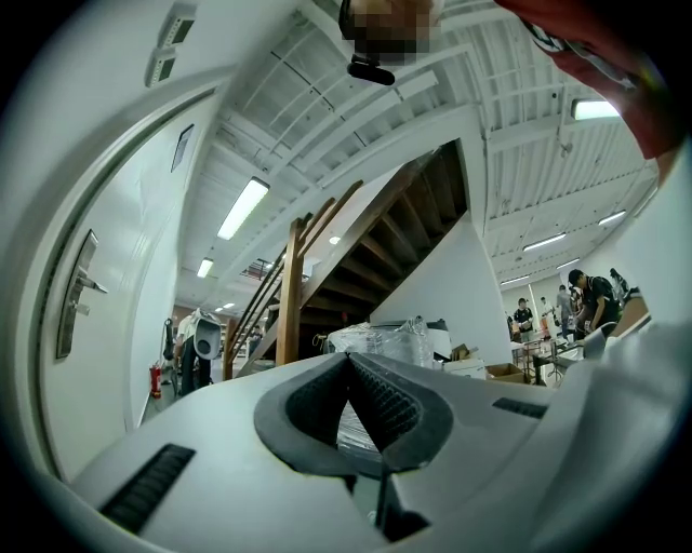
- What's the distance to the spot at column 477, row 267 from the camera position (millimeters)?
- approx. 2219 millimeters
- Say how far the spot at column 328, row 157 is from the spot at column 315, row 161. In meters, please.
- approx. 0.378 meters
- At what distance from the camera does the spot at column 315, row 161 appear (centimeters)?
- approx. 147.3 centimeters
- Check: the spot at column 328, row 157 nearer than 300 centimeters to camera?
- yes
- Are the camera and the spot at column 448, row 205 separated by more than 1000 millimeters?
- yes
